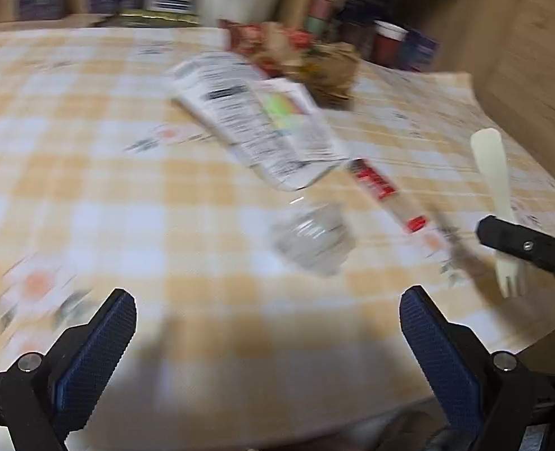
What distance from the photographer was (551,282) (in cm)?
26.5

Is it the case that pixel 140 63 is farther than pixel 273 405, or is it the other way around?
pixel 140 63

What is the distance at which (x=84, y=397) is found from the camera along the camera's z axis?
0.070 m

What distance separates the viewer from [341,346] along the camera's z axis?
17.3 cm

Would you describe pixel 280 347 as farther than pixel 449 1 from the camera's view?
No

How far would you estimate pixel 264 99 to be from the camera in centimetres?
30.0

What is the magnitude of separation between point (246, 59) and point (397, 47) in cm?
47.9

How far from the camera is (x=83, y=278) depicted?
0.516 ft

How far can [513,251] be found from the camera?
176 mm

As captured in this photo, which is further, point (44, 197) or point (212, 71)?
point (212, 71)

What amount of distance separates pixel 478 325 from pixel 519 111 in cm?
69.3

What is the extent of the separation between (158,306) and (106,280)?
1.23 inches

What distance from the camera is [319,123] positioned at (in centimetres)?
31.5

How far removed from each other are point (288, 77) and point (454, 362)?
0.320 m

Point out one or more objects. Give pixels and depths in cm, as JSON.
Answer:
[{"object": "fork", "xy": [494, 179], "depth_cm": 18.2}]

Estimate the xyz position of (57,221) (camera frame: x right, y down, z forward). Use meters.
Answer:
(-0.130, 0.000, 0.175)

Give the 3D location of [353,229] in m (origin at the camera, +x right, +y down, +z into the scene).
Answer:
(0.054, 0.003, 0.243)

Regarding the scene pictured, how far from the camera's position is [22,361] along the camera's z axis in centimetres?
6.5
